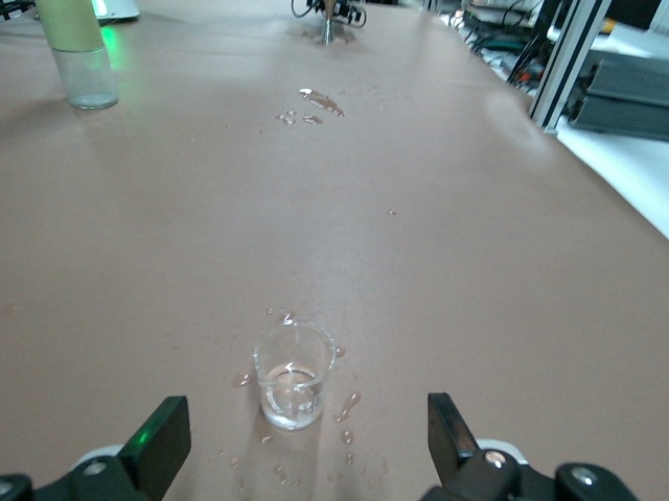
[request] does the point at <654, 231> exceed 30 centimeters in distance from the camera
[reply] Yes.
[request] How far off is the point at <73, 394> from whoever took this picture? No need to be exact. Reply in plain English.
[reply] The point at <73, 394> has a depth from the camera of 28 centimeters.
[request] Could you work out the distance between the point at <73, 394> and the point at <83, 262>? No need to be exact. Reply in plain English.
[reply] Between the point at <73, 394> and the point at <83, 262>, the distance is 14 centimeters.
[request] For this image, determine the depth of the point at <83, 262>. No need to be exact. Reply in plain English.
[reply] The picture puts the point at <83, 262> at a depth of 37 centimeters.
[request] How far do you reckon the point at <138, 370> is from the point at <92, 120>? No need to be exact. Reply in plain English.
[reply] The distance of the point at <138, 370> from the point at <92, 120> is about 47 centimeters.
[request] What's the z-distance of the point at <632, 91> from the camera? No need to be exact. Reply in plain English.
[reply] The point at <632, 91> sits 73 centimeters from the camera.
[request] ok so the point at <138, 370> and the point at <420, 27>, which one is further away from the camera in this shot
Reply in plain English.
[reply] Of the point at <138, 370> and the point at <420, 27>, the one with the larger depth is the point at <420, 27>.
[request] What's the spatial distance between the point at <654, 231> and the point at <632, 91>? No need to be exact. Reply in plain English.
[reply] In the real scene, the point at <654, 231> and the point at <632, 91> are separated by 38 centimeters, point to point.
